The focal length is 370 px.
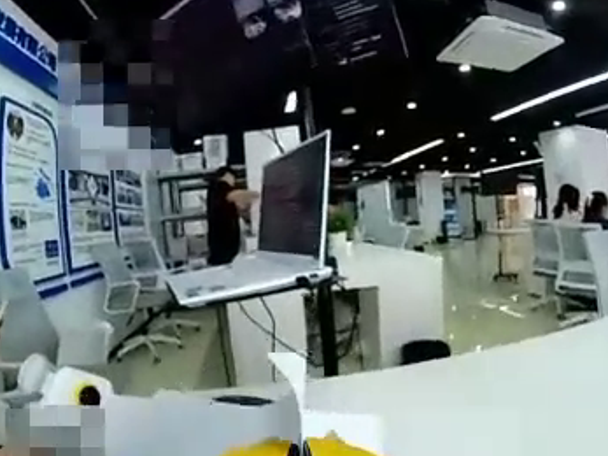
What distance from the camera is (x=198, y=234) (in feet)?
16.48

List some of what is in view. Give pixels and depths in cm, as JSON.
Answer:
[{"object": "blue wall board", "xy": [16, 146], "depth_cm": 161.5}, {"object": "monitor", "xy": [293, 199], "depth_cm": 74.0}, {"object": "desk", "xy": [402, 295], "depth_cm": 195.7}]

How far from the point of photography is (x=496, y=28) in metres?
2.39

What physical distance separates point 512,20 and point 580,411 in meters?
3.05

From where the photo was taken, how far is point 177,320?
382.7cm

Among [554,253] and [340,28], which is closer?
[340,28]

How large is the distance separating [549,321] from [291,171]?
10.264 ft

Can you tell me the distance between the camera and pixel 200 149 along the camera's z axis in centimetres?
484.5

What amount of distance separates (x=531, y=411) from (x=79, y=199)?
2.96 m

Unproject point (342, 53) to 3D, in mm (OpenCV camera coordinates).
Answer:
(72, -328, 634)

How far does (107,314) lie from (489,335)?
316.5 cm

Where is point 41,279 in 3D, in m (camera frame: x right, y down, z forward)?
(-1.595, 0.264, 1.813)

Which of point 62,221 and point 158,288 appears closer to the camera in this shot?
point 62,221

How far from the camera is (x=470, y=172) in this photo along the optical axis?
4.85m

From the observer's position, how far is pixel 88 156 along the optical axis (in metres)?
2.65

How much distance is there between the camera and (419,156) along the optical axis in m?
4.95

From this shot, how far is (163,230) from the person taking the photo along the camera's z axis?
190.20 inches

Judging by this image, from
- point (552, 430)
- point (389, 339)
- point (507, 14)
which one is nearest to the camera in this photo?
point (552, 430)
